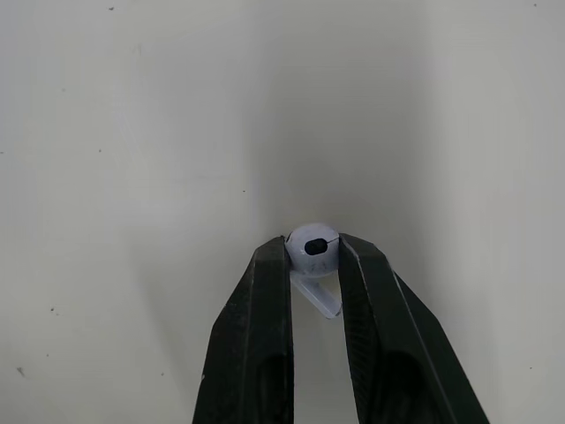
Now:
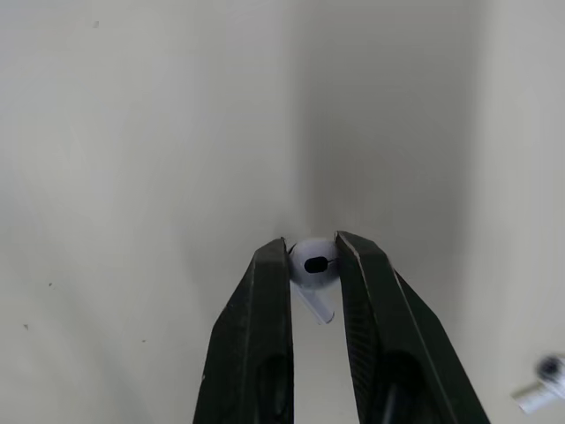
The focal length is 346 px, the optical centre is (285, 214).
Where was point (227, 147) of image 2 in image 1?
[243, 132]
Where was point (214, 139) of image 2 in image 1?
[230, 123]
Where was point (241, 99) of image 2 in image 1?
[255, 79]
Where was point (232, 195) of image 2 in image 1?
[251, 185]
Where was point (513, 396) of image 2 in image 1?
out of view
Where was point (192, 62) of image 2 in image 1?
[203, 45]
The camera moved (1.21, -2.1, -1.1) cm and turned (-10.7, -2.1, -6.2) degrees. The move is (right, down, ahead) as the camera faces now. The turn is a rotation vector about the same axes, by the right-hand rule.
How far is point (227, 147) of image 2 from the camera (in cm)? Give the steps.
Match in image 1: (243, 132)
Lens distortion: small
With the camera's turn undone = (243, 132) rotated by (10.7, 2.1, 6.2) degrees = (267, 57)
Disparity in y = 57 − 147 = -90 px
Pixels from centre = 57 − 214 = -157 px
Depth = (focal length × move down − pixels from centre × move ahead) ÷ disparity = (346 × (-2.1) − (-157) × (-1.1)) ÷ (-90) = (-726.6 − 172.7) ÷ (-90) = -899.3 ÷ (-90) = 10.0 cm
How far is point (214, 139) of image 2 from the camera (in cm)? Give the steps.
Match in image 1: (230, 123)
Lens distortion: small
With the camera's turn undone = (230, 123) rotated by (10.7, 2.1, 6.2) degrees = (254, 45)
Disparity in y = 45 − 139 = -94 px
Pixels from centre = 45 − 214 = -169 px
Depth = (focal length × move down − pixels from centre × move ahead) ÷ disparity = (346 × (-2.1) − (-169) × (-1.1)) ÷ (-94) = (-726.6 − 185.9) ÷ (-94) = -912.5 ÷ (-94) = 9.7 cm
